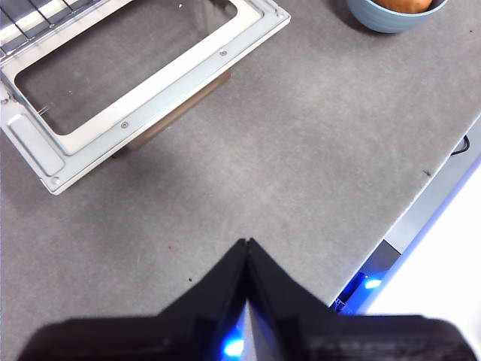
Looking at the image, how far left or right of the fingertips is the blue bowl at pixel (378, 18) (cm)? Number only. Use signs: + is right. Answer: 14.4
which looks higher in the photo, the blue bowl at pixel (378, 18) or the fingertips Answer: the blue bowl at pixel (378, 18)
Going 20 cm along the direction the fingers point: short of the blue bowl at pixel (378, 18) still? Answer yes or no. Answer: yes
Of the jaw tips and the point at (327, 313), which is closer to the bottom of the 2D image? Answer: the point at (327, 313)
